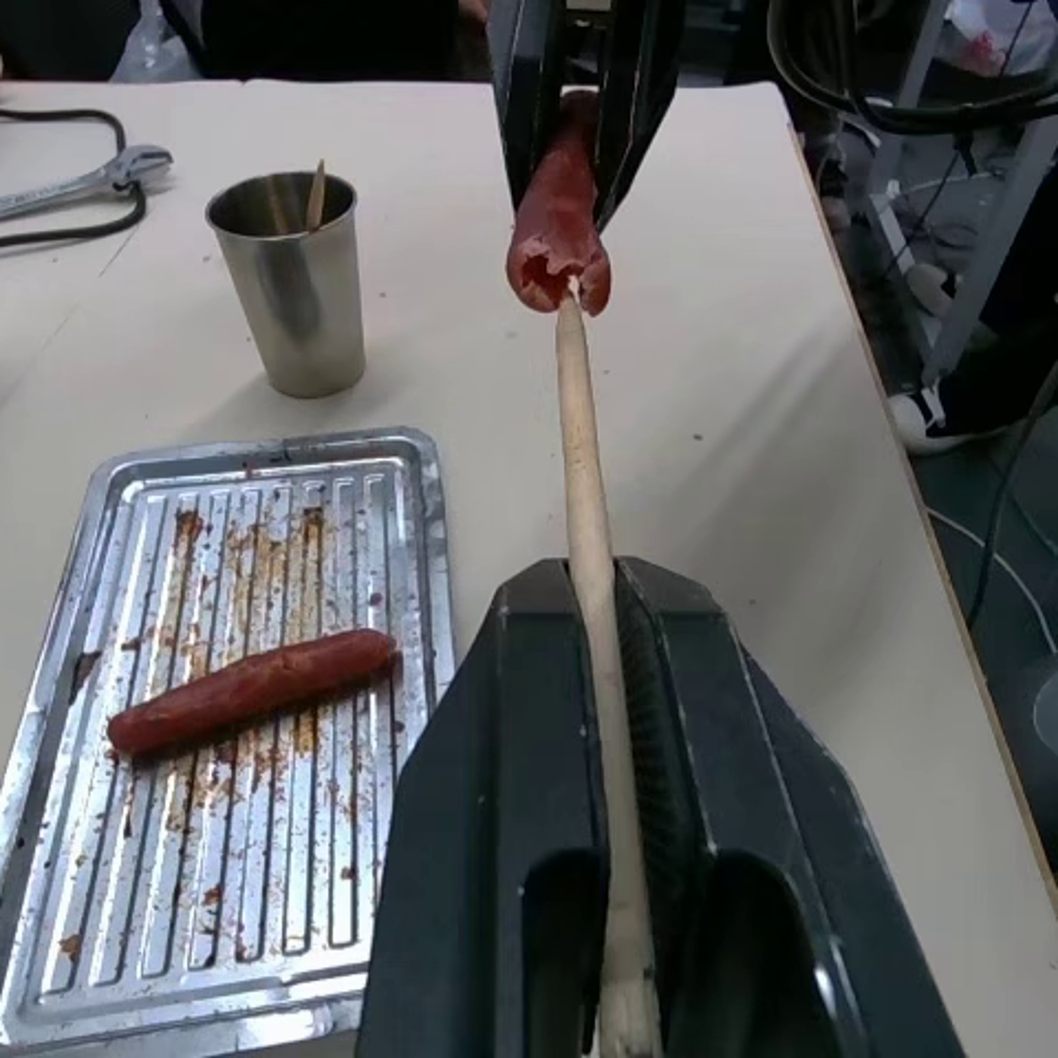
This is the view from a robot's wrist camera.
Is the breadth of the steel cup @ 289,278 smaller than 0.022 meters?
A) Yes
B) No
B) No
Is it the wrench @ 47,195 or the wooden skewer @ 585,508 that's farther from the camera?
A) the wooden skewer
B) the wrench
B) the wrench
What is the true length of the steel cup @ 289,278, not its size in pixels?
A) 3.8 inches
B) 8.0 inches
A) 3.8 inches
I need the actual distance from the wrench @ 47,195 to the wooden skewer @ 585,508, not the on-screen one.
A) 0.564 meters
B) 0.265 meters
A) 0.564 meters
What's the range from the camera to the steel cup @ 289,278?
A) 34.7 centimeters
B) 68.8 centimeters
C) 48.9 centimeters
A) 34.7 centimeters
